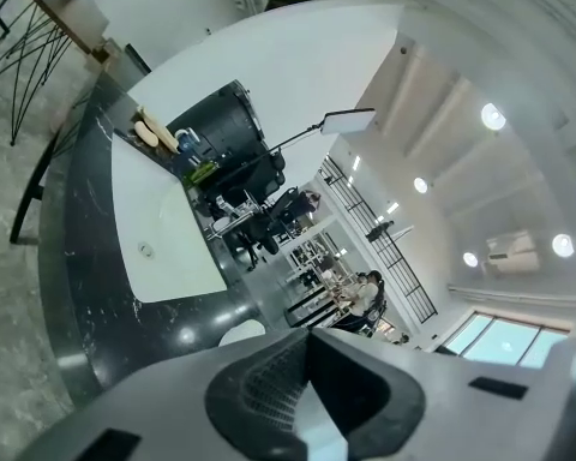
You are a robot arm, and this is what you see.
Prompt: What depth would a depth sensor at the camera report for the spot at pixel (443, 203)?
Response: 5.03 metres.

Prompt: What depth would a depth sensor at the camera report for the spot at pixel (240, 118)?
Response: 1.38 metres.

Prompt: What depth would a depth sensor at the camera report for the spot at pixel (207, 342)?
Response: 0.28 metres.

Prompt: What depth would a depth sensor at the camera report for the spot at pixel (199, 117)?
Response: 1.25 metres.

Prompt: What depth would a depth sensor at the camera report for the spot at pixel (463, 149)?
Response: 3.45 metres.

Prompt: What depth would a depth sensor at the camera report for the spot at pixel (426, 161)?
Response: 4.89 metres.

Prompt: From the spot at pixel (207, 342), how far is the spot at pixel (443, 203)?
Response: 7.42 metres.

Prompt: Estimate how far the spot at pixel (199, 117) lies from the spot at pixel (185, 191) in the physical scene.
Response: 1.05 metres.

